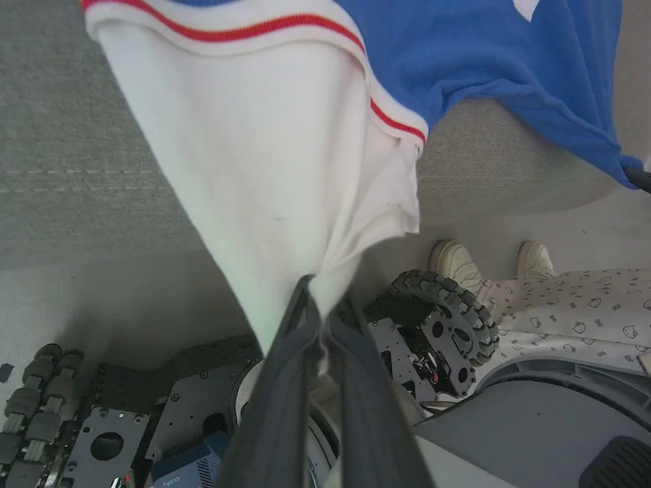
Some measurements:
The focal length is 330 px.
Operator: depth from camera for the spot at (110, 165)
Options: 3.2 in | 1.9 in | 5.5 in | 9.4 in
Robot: 5.5 in
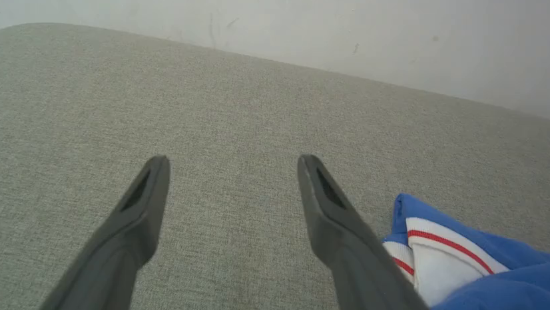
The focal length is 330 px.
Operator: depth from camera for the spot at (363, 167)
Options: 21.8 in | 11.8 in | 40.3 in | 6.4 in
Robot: 11.8 in
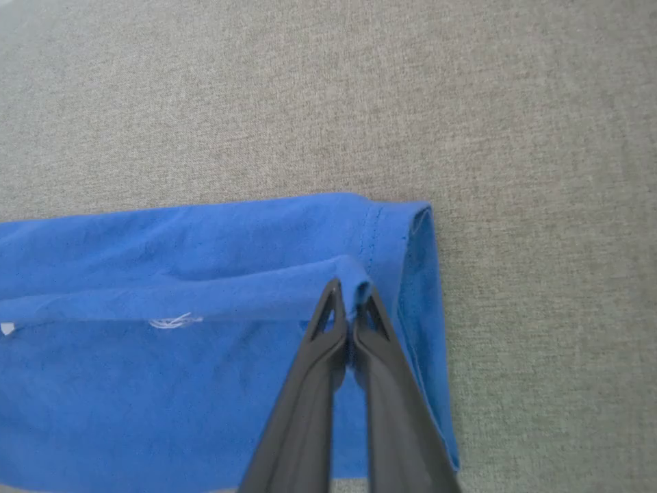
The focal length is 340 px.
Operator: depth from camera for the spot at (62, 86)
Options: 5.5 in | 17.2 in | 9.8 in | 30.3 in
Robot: 9.8 in
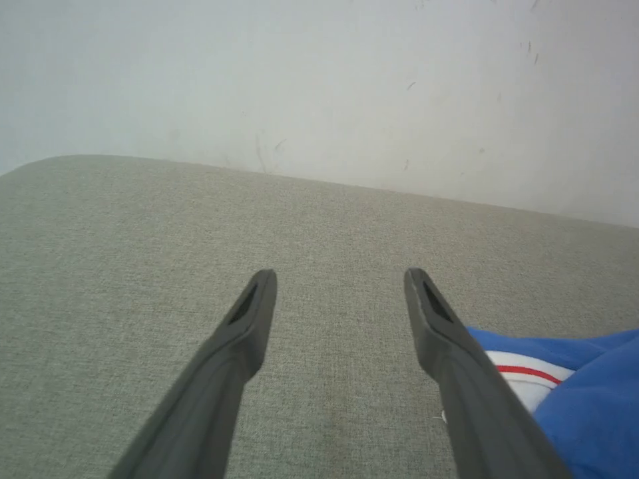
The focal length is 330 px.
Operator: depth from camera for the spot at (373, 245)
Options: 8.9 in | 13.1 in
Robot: 13.1 in
